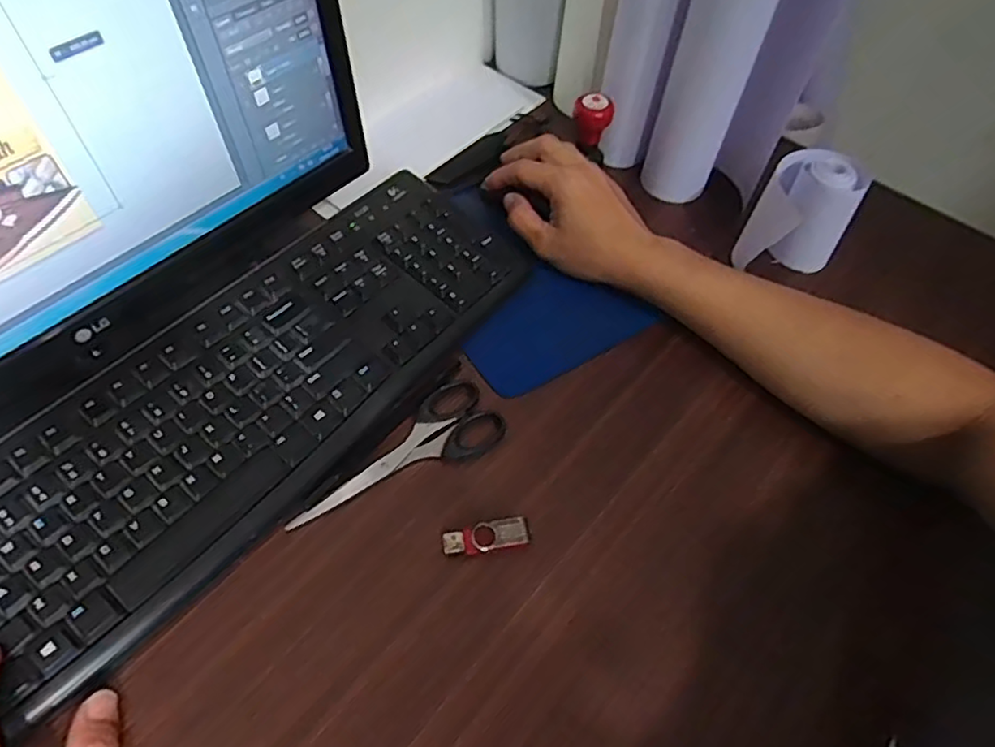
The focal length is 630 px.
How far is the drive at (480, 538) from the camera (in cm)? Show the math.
Opposite edges: (441, 545), (528, 529)
Actual span across the line of sight ~ 5.4 cm
Span in pixels = sqrt((528 - 441)**2 + (545 - 529)**2) = 88 px
Depth = focal length * actual span / span in pixels = 630 * 5.4 / 88 = 38.7 cm
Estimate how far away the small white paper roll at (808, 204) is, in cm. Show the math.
Opposite edges: (810, 148), (743, 269)
Actual span across the line of sight ~ 11.1 cm
Span in pixels = sqrt((810 - 743)**2 + (269 - 148)**2) = 138 px
Depth = focal length * actual span / span in pixels = 630 * 11.1 / 138 = 50.7 cm
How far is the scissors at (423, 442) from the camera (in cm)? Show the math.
Opposite edges: (286, 531), (472, 382)
Actual span across the line of sight ~ 15.8 cm
Span in pixels = sqrt((472 - 286)**2 + (531 - 382)**2) = 238 px
Depth = focal length * actual span / span in pixels = 630 * 15.8 / 238 = 41.8 cm
